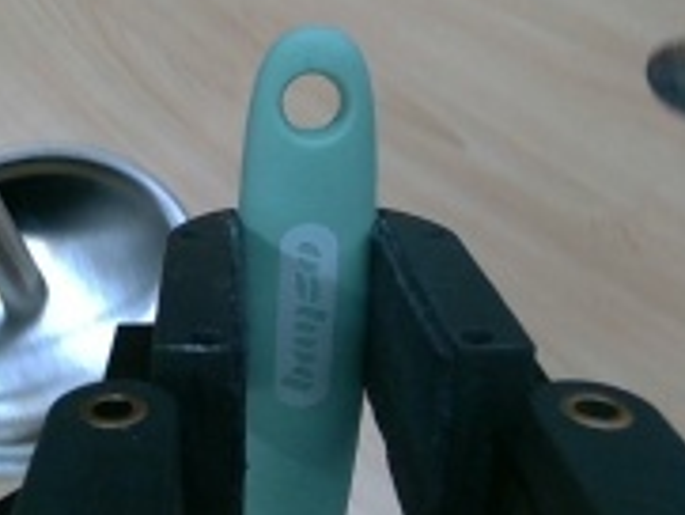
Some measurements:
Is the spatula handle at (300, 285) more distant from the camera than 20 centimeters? No
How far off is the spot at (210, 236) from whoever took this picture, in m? 0.099 meters
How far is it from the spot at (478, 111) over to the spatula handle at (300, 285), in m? 0.302 meters
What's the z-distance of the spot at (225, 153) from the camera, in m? 0.368 meters
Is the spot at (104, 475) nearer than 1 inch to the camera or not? No
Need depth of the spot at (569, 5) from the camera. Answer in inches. 16.6 inches
